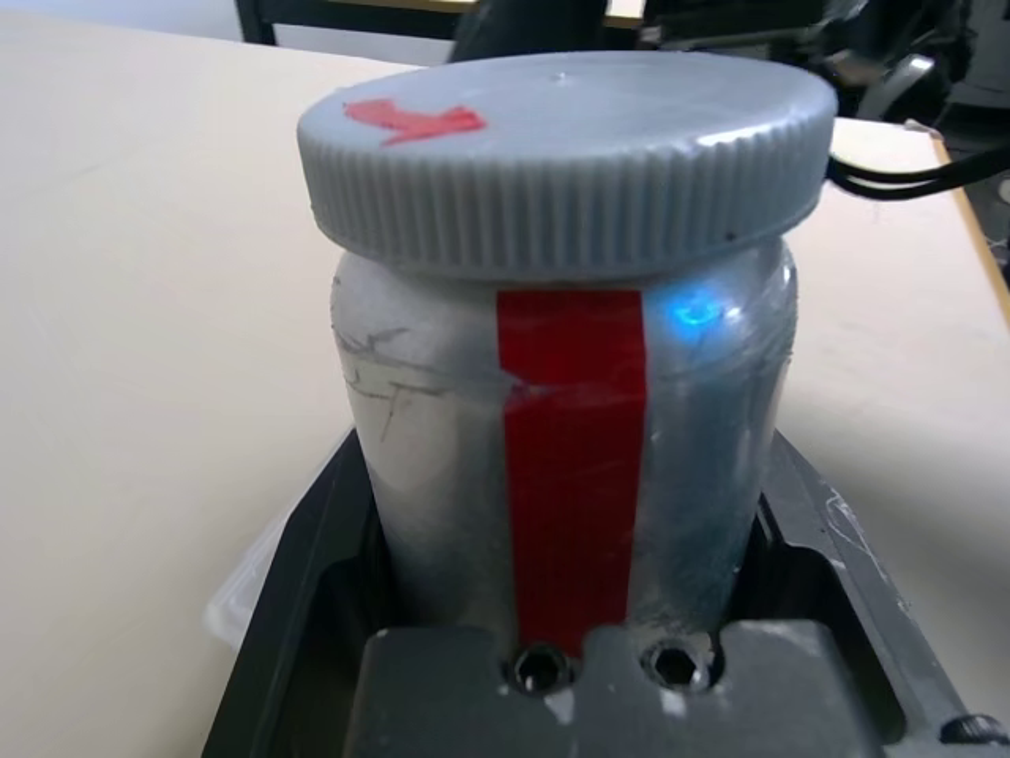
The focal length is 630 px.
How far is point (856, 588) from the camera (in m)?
0.072
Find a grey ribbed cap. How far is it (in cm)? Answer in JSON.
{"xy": [568, 152], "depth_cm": 5.0}
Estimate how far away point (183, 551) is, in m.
0.180
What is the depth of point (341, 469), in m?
0.095
